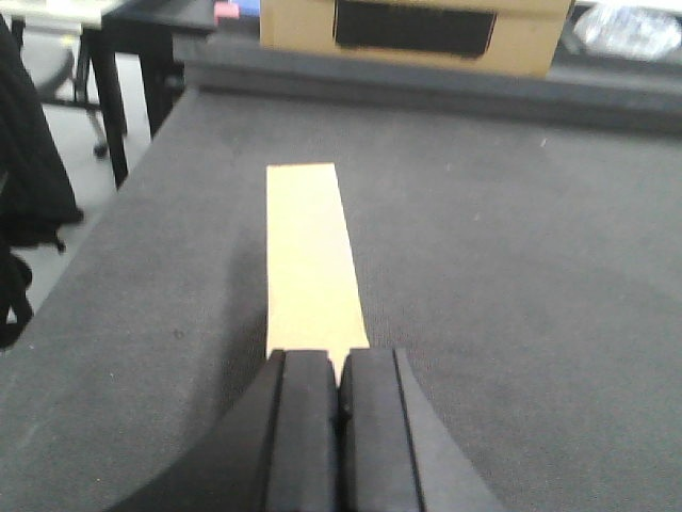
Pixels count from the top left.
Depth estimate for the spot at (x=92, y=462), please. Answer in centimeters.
~36.4 cm.
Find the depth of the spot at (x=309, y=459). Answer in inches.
~3.1 in.
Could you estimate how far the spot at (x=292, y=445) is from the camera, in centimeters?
~8.3 cm.
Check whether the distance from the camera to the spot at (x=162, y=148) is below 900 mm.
Yes.
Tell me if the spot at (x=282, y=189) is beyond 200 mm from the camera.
Yes.
